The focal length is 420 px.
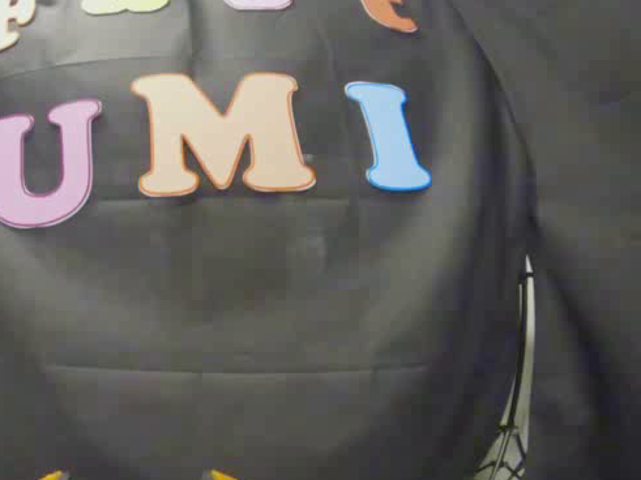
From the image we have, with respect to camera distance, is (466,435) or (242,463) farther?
(466,435)

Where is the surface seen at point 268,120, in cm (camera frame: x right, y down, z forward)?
(-8.9, -27.6, 82.2)

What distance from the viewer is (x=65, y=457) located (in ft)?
1.72

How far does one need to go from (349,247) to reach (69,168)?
55.2cm

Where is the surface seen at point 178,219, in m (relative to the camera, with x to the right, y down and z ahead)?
(-0.248, -0.043, 0.710)

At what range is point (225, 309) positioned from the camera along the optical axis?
69.0cm

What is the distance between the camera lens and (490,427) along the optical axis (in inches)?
33.15

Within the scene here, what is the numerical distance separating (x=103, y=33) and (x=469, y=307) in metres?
1.08

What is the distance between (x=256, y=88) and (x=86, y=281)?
57.0 cm

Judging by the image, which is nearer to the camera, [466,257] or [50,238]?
[50,238]

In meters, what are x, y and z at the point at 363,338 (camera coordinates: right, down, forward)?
(0.087, 0.199, 0.756)

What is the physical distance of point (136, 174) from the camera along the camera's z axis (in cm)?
71.2

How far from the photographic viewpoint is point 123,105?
74.9 cm

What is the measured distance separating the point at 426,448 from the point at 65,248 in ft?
2.78

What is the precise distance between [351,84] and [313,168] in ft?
0.93

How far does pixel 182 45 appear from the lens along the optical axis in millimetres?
834

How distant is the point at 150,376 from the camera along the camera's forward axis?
2.023 feet

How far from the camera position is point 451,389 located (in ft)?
2.66

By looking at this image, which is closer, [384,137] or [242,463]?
[242,463]

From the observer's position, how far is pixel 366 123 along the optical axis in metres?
0.89

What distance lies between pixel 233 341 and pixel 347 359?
0.21 meters
